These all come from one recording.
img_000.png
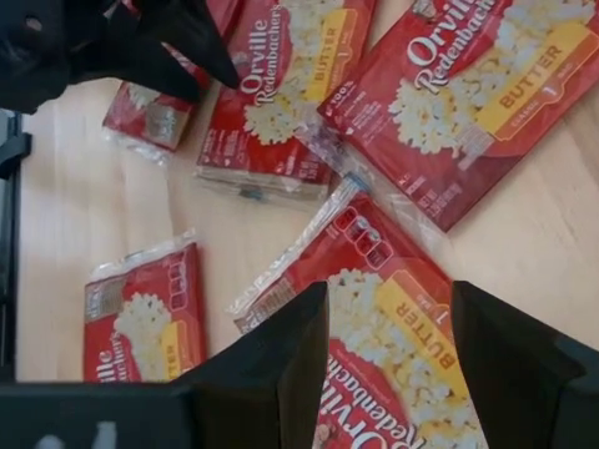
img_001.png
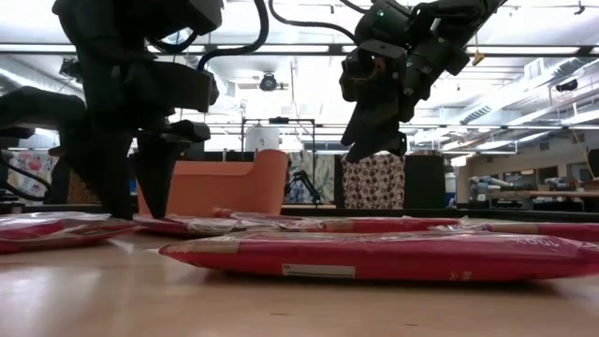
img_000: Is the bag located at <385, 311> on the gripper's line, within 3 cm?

No

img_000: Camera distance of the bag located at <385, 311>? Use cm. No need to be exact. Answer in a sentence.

I'd say 19 cm.

